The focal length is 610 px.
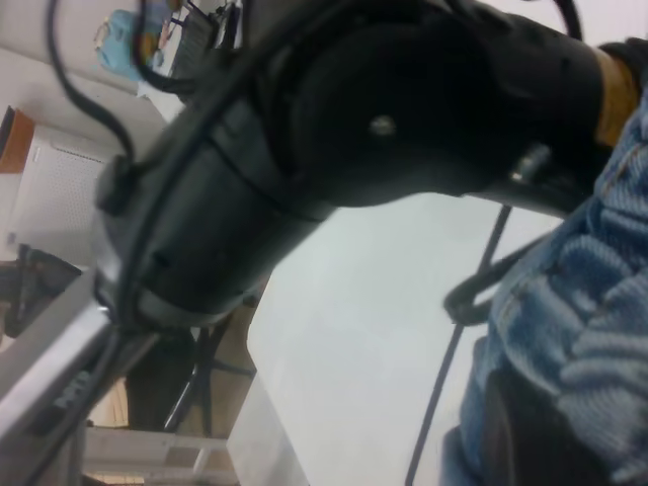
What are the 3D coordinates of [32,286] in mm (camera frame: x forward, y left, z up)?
(3099, 1424, -183)

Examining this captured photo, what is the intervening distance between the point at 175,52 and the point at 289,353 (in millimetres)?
1892

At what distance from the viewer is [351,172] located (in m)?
0.20

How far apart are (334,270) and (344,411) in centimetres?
16.6

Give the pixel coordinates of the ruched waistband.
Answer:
(597, 334)

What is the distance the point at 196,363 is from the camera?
2.79m

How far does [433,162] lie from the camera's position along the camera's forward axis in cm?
20.0

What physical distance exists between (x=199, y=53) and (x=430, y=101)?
1992mm

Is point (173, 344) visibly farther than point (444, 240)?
Yes

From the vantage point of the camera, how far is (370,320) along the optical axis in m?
0.63

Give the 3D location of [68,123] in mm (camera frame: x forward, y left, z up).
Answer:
(3575, 1439, 728)

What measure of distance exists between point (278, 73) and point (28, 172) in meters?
3.50

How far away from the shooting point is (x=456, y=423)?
1.614ft

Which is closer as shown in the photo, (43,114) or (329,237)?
(329,237)

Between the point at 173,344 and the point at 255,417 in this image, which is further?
the point at 173,344

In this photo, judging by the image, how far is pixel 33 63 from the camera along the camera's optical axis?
3416mm

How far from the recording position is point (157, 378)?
9.595ft

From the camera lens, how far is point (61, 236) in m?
3.45
